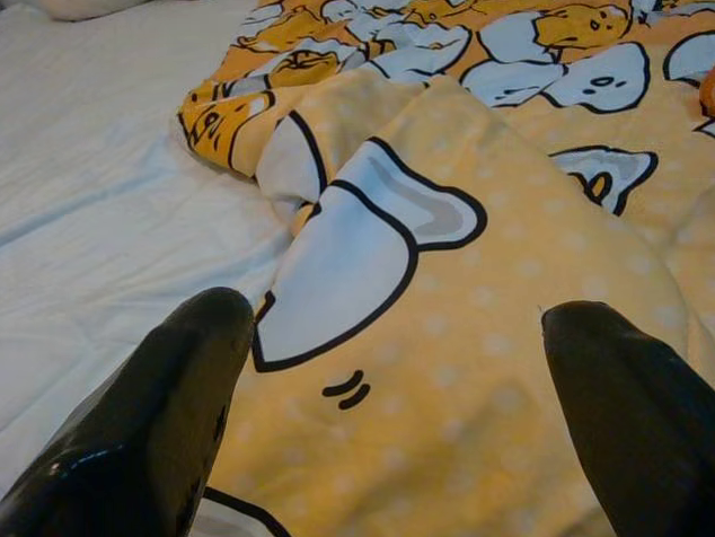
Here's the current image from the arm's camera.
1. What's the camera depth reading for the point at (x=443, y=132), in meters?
0.316
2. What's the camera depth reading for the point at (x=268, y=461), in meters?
0.226
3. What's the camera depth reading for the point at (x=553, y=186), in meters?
0.266
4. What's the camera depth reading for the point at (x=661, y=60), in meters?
0.434
